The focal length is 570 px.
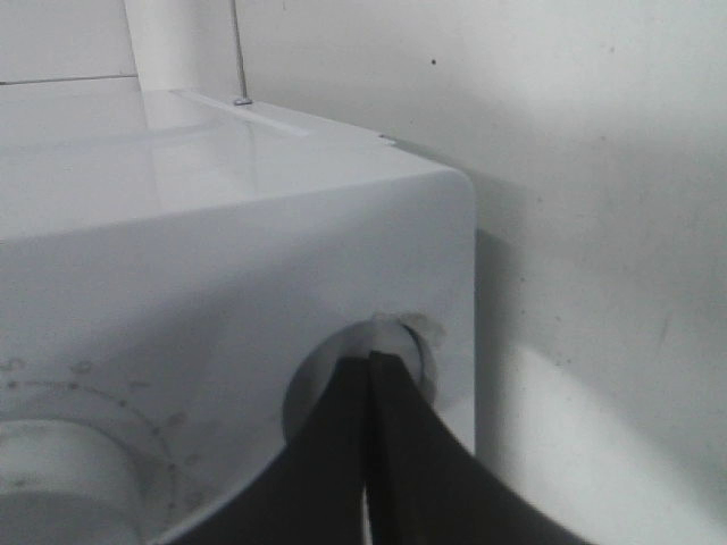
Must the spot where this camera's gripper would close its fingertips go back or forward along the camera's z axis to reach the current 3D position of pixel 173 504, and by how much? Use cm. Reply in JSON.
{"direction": "back", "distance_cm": 1.9}

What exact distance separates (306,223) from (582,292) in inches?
2.38

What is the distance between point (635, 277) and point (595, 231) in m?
0.012

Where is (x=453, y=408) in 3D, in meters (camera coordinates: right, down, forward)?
(0.021, 0.037, 0.132)

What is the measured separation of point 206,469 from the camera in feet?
0.354

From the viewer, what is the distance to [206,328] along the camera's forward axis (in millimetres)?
101

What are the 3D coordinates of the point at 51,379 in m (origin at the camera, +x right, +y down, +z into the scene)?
(-0.050, 0.021, 0.092)

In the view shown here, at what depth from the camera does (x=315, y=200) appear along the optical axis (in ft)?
0.345

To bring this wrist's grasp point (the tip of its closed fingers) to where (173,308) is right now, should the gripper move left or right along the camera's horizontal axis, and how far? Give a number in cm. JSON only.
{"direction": "left", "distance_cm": 3.3}

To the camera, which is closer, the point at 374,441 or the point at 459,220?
the point at 374,441

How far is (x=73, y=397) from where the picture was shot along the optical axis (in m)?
0.094

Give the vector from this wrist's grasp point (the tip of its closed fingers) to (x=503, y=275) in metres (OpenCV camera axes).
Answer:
(0.035, -0.025, 0.023)

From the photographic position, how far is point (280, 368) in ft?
0.359

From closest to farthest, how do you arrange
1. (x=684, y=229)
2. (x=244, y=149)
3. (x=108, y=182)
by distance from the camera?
(x=684, y=229) < (x=108, y=182) < (x=244, y=149)

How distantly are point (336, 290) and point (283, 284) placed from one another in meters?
0.011

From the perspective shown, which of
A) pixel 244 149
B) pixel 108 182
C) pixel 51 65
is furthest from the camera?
pixel 51 65

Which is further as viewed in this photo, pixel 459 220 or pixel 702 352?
pixel 459 220

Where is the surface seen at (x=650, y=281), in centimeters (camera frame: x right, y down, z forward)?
(5.2, 0.6, 10.4)

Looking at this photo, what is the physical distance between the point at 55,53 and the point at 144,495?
85.1 centimetres

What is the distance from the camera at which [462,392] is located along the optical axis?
0.132 m

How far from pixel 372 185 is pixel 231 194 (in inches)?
1.06

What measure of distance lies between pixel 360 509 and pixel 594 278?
0.239 ft

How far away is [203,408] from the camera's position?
10.5 cm

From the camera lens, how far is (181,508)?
10.3 cm

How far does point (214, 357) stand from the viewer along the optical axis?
0.103 metres

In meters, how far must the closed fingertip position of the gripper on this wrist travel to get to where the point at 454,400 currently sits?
0.024

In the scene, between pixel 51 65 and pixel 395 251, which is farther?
pixel 51 65
